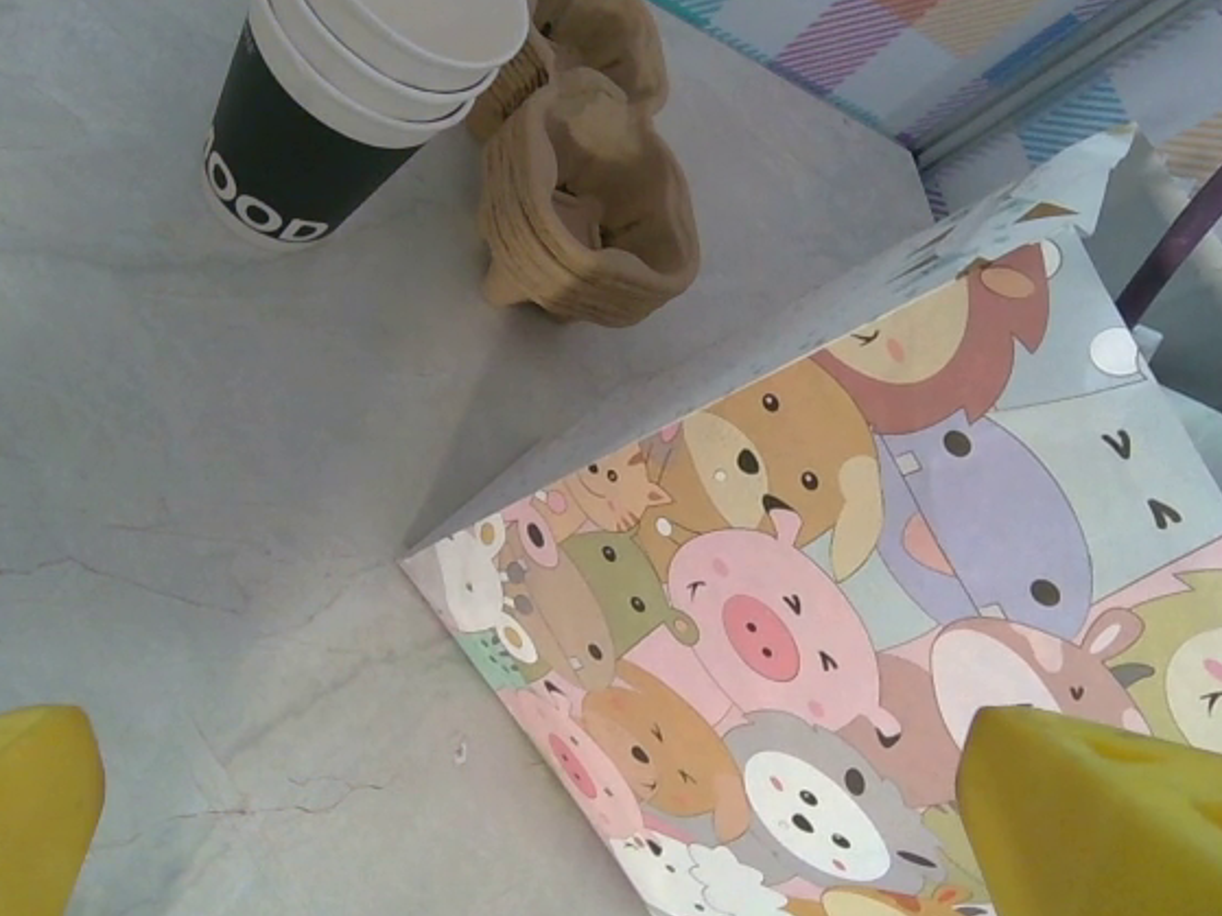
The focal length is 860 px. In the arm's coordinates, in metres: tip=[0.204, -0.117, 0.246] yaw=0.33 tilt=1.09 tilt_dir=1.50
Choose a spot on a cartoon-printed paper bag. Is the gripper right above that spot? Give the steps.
Cartoon-printed paper bag: at (917, 503)
Spot straight below the gripper: (78, 847)
Gap right in the picture ≈ 0.116 m
Gap up in the picture ≈ 0.063 m
Picture right, in the arm's axes = (cos(yaw), sin(yaw)) = (cos(0.33), sin(0.33)) = (0.946, 0.324)
Picture up, in the arm's axes = (-sin(yaw), cos(yaw)) = (-0.324, 0.946)
Move = gap right * picture right + gap up * picture up = 0.116 * (0.946, 0.324) + 0.063 * (-0.324, 0.946) = (0.089, 0.097) m
New position = tip + move = (0.204, -0.117) + (0.089, 0.097) = (0.293, -0.020) m
Distance to move = sqrt(0.089^2 + 0.097^2) = 0.132 m
Lined up (within 0.02 m)? 0.132 >= 0.02, so no
